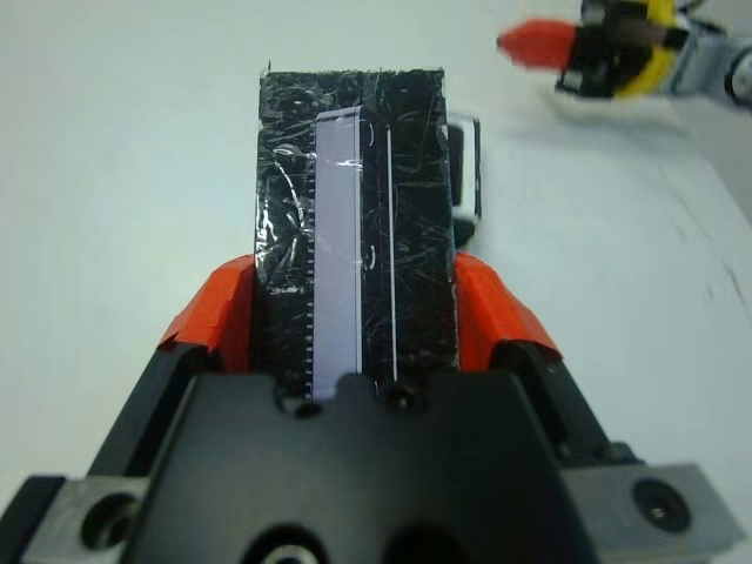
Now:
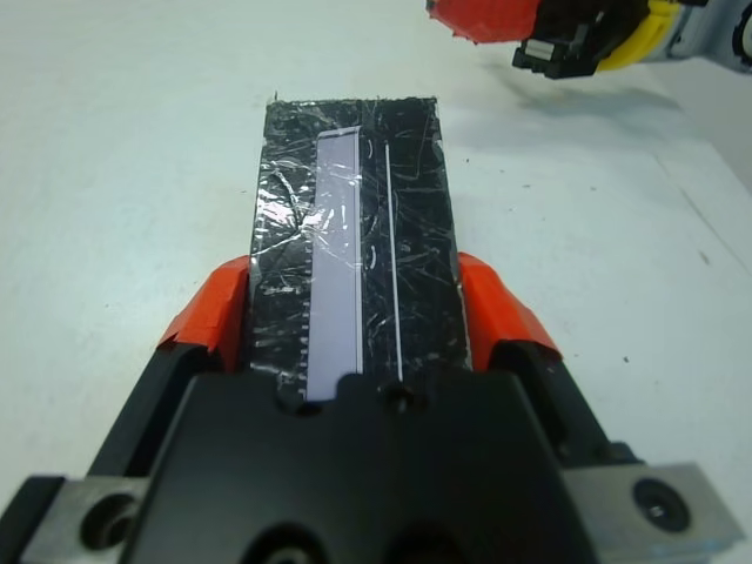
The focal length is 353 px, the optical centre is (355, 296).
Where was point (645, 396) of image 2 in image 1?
[611, 288]
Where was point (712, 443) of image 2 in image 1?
[654, 318]
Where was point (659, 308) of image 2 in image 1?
[639, 252]
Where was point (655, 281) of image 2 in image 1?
[641, 239]
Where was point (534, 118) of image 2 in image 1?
[578, 140]
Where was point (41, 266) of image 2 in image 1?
hidden
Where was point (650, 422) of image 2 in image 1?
[610, 299]
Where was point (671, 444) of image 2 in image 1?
[622, 311]
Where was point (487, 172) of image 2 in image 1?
[533, 166]
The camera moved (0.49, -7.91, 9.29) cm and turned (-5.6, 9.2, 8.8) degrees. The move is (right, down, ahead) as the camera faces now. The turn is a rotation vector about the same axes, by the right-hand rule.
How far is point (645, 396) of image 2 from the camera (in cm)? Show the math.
Match in image 1: (611, 288)
Lens distortion: small
Without the rotation = (611, 288) rotated by (5.6, -9.2, -8.8) degrees = (529, 224)
Parallax in y = 224 - 396 = -172 px
Pixels from centre = 224 - 296 = -72 px
Depth = (focal length * move down - pixels from centre * move ahead) / parallax = (353 * (-7.91) - (-72) * 9.29) / (-172) = (-2792.23 - (-668.88)) / (-172) = -2123.35 / (-172) = 12.3 cm
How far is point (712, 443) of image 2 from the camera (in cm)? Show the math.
Match in image 1: (654, 318)
Lens distortion: too large to triangulate
Depth ~ 11.4 cm
